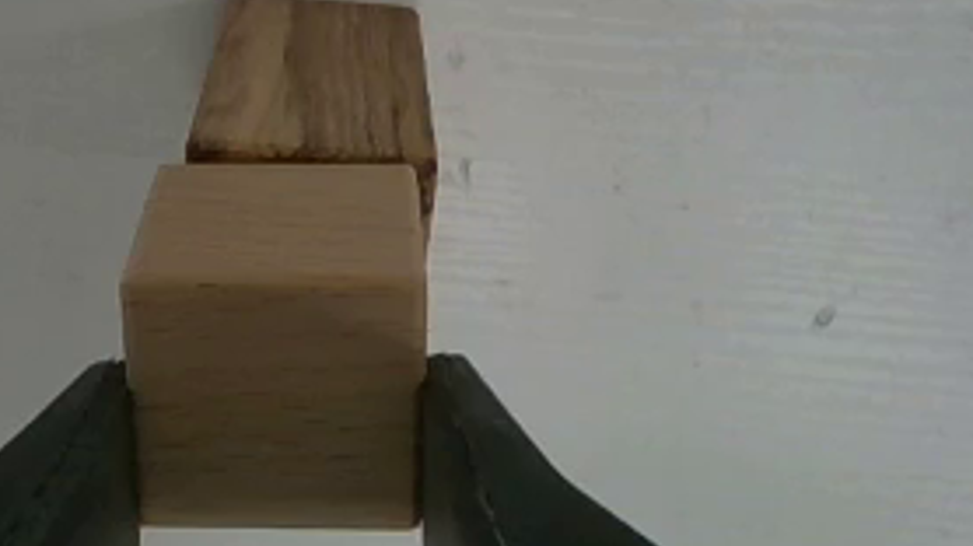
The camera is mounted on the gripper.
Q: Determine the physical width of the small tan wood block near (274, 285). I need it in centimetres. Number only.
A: 2.9
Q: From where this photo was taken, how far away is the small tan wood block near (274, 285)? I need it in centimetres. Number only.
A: 13.4
